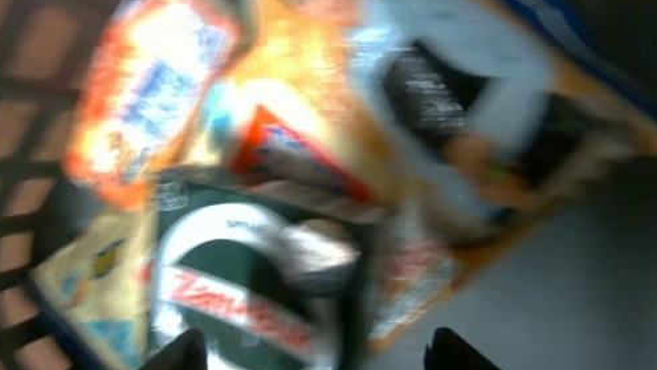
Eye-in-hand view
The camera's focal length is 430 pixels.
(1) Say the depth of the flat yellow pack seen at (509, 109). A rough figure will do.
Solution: about 0.10 metres
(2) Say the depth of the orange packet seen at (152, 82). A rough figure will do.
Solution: about 0.13 metres
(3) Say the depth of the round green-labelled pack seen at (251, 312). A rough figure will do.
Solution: about 0.11 metres
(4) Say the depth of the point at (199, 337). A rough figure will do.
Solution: about 0.09 metres
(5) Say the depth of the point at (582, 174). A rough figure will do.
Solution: about 0.10 metres
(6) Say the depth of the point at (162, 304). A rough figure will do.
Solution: about 0.12 metres
